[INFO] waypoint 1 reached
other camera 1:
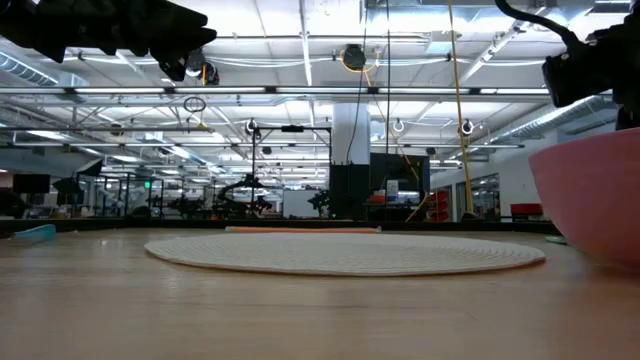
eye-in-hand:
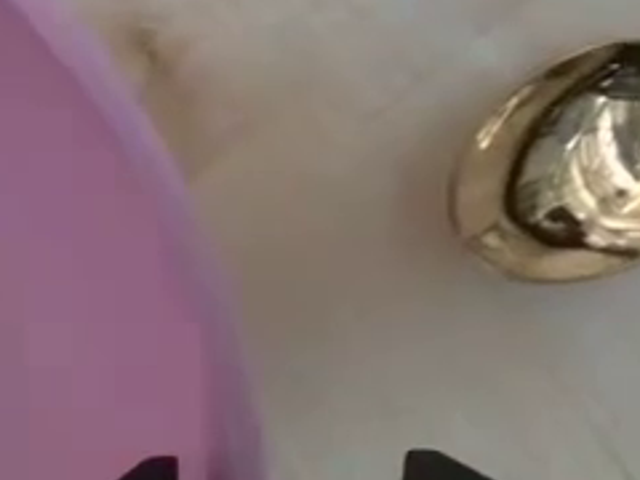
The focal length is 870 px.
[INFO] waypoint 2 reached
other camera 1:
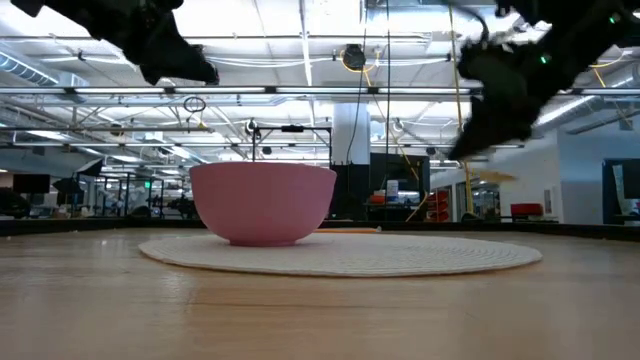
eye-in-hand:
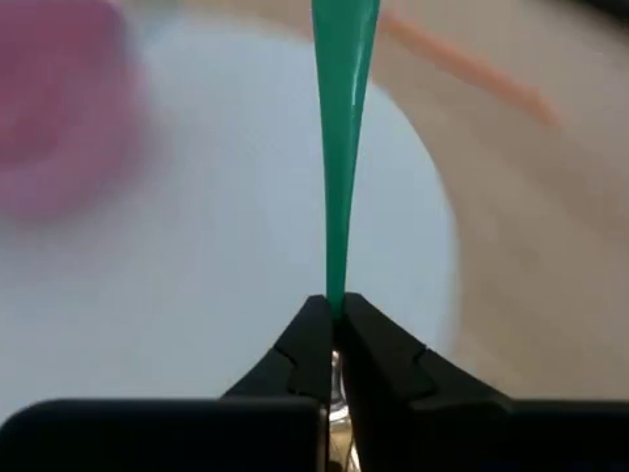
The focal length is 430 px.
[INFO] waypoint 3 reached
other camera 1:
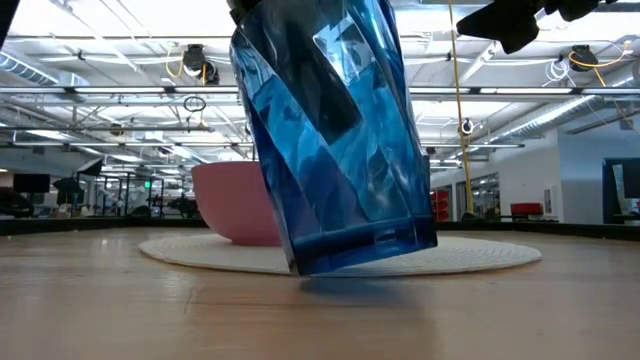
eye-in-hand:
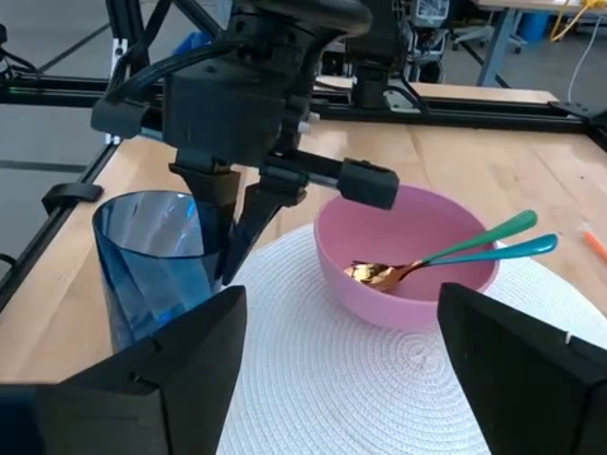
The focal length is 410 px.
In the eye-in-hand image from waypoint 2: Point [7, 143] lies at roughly 26.7 cm from the camera.
